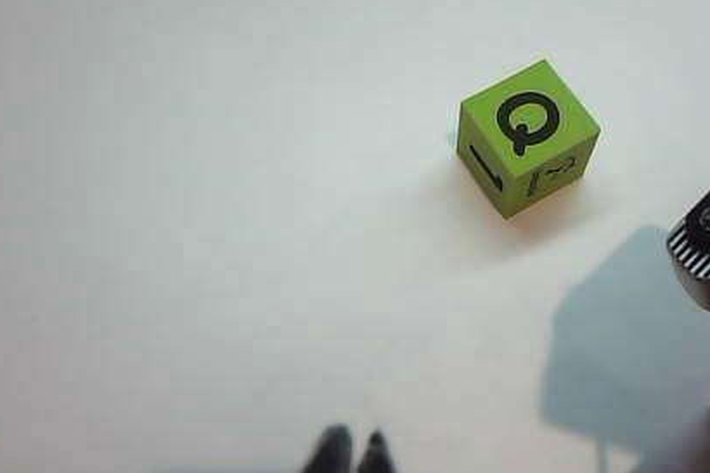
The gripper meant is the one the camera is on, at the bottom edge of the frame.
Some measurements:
1. Quick check: fingertips to the green block, along the approach axis, how far, in cm? Return JSON.
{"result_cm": 27.9}
2. Give the horizontal offset in the image from the fingertips to the green block. Answer in cm. Return JSON. Positive means right.
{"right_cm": 5.4}
